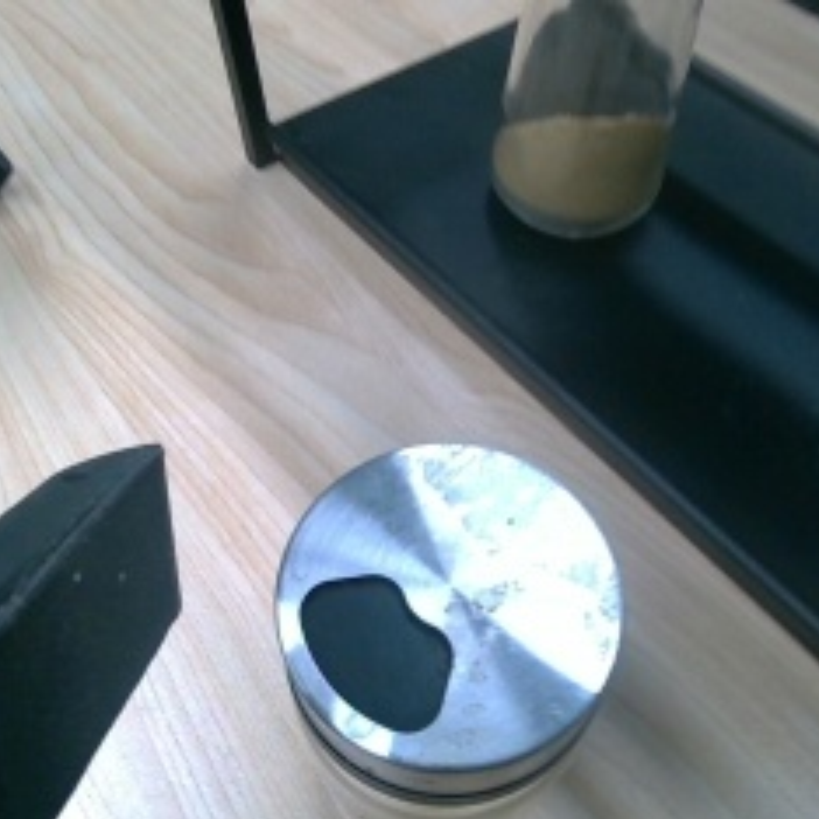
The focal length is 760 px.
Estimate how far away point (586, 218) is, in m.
0.312
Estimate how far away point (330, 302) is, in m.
0.308
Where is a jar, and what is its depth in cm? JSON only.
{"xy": [603, 50], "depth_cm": 26.4}
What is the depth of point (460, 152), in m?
0.352
